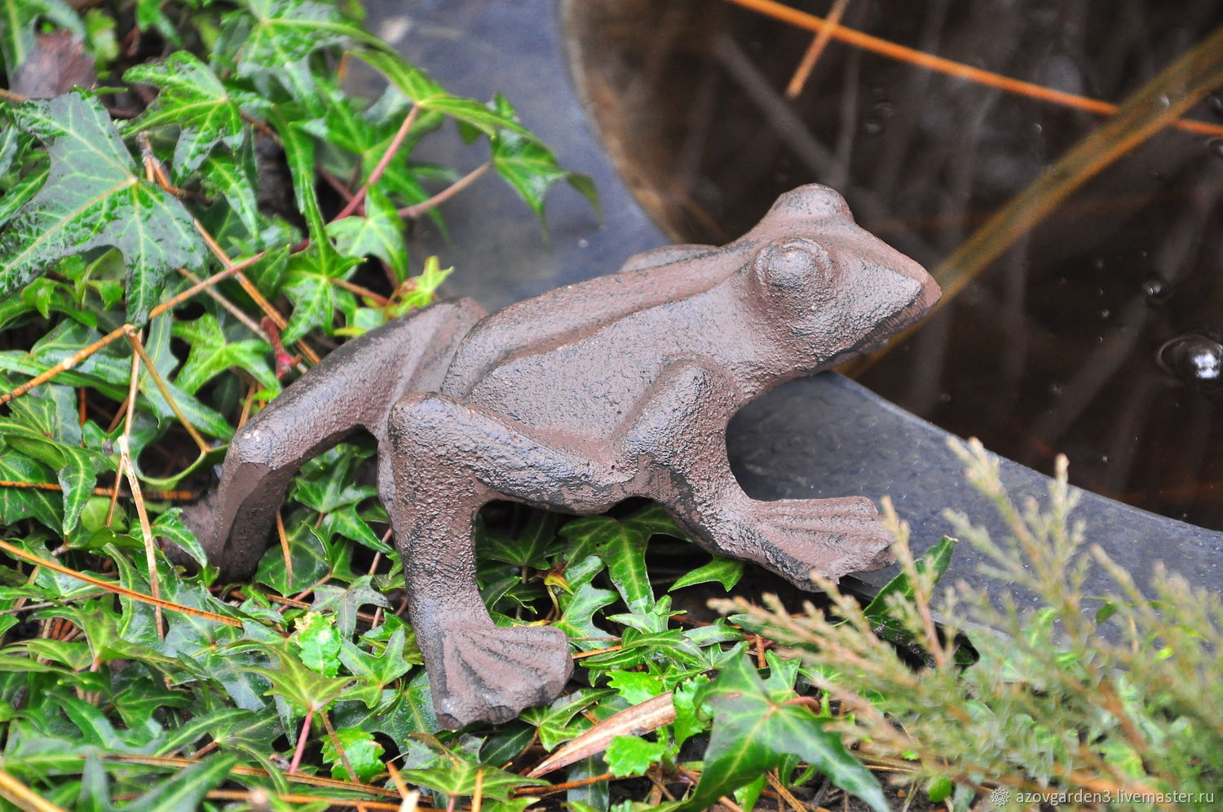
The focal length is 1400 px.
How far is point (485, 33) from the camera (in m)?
0.510
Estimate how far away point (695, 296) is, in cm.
37.3
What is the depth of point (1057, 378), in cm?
42.6
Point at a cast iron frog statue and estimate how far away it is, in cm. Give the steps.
Pixel: (586, 425)
Opposite edges: (219, 565), (934, 290)
Apparent size = sqrt((934 - 219)**2 + (565 - 290)**2) = 766 px
True size ~ 20.0 cm
Depth = focal length * true size / apparent size = 1400 * 20.0 / 766 = 36.6 cm
